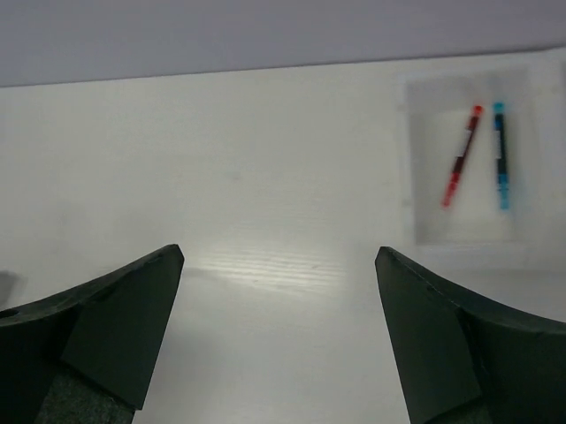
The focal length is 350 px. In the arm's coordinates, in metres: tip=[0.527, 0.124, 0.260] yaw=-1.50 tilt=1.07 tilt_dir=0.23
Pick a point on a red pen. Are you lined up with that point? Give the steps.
Red pen: pixel (460, 159)
Where the gripper would land if it went straight down: (348, 265)
Gap right in the image ~ 0.119 m
Gap up in the image ~ 0.108 m
Image right, in the arm's axes = (cos(yaw), sin(yaw)) = (cos(-1.50), sin(-1.50)) = (0.071, -0.997)
Image up, in the arm's axes = (-sin(yaw), cos(yaw)) = (0.997, 0.071)
Move = gap right * image right + gap up * image up = 0.119 * (0.071, -0.997) + 0.108 * (0.997, 0.071) = (0.116, -0.111) m
Target = tip + move = (0.527, 0.124) + (0.116, -0.111) = (0.643, 0.013) m
Length of the move = sqrt(0.116**2 + (-0.111)**2) = 0.161 m
Lined up (within 0.02 m)? 0.161 >= 0.02, so no
